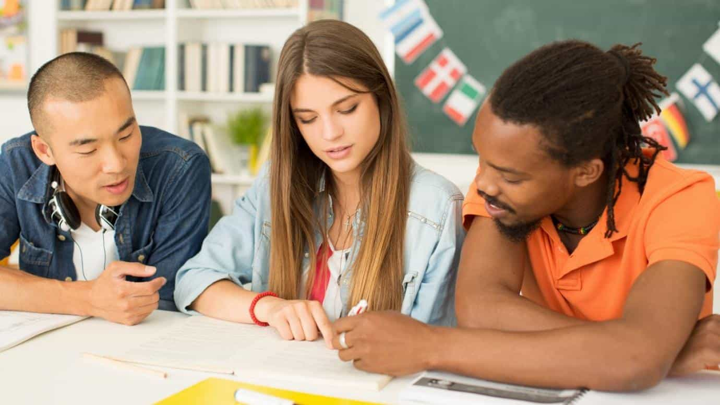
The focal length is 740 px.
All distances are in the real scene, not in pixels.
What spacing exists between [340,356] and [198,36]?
11.7 feet

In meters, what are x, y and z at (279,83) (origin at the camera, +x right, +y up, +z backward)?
(-0.18, 0.26, -1.64)

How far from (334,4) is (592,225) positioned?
2.87 m

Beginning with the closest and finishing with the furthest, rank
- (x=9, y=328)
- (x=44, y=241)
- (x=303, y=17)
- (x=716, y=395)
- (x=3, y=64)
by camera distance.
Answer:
(x=716, y=395) < (x=9, y=328) < (x=44, y=241) < (x=303, y=17) < (x=3, y=64)

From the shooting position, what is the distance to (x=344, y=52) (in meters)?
1.59

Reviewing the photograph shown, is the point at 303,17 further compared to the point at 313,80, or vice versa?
the point at 303,17

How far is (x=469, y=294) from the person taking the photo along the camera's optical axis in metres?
1.37

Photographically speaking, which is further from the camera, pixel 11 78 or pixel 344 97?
pixel 11 78

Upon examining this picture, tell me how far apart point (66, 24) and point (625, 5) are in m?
3.24

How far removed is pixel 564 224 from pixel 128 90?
1075 millimetres

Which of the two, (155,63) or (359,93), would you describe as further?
(155,63)

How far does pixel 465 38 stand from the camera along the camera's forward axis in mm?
3812

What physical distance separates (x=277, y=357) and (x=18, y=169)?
1.02 metres

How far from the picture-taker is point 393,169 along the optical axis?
1.66 metres

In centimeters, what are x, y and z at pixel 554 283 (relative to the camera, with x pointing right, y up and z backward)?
(39, -16, -149)

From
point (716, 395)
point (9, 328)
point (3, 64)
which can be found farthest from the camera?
point (3, 64)

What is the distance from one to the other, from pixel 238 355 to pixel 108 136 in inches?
26.8

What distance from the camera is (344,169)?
1.61 metres

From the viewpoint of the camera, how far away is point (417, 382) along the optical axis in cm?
114

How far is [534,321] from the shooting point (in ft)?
4.15

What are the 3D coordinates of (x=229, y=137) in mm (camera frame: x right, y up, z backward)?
(-756, 376, -4305)

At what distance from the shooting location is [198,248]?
190cm

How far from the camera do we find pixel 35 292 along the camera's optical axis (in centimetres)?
159
